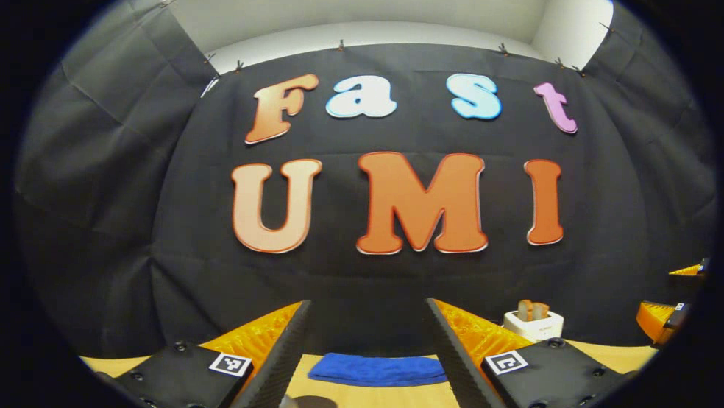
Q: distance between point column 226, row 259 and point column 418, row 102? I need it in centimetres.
That's roughly 80.4 centimetres.

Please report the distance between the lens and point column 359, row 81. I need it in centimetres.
Maybe 75.1 centimetres.

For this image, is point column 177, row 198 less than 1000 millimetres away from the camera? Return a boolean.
True

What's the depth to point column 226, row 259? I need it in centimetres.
57.6 centimetres.

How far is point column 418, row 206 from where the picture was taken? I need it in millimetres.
Around 584 millimetres.

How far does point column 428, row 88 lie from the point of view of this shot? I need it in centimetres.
Approximately 70.7 centimetres.

